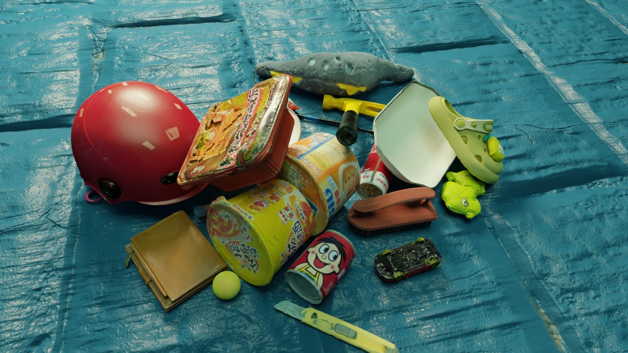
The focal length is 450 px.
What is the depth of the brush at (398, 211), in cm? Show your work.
Opposite edges: (347, 219), (433, 205)
Real span across the view ~ 14.1 cm
Span in the image = sqrt((433 - 347)**2 + (219 - 205)**2) = 87 px
Depth = focal length * real span / span in the image = 450 * 14.1 / 87 = 72.9 cm
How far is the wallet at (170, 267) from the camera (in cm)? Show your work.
Opposite edges: (154, 224), (198, 291)
Real span across the view ~ 12.0 cm
Span in the image = sqrt((198 - 154)**2 + (291 - 224)**2) = 80 px
Depth = focal length * real span / span in the image = 450 * 12.0 / 80 = 67.5 cm
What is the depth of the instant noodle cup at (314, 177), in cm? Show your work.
Opposite edges: (291, 144), (333, 216)
Real span across the view ~ 13.4 cm
Span in the image = sqrt((333 - 291)**2 + (216 - 144)**2) = 83 px
Depth = focal length * real span / span in the image = 450 * 13.4 / 83 = 72.7 cm
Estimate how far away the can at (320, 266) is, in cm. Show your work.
Opposite edges: (345, 236), (297, 294)
Real span across the view ~ 11.1 cm
Span in the image = sqrt((345 - 297)**2 + (294 - 236)**2) = 75 px
Depth = focal length * real span / span in the image = 450 * 11.1 / 75 = 66.6 cm
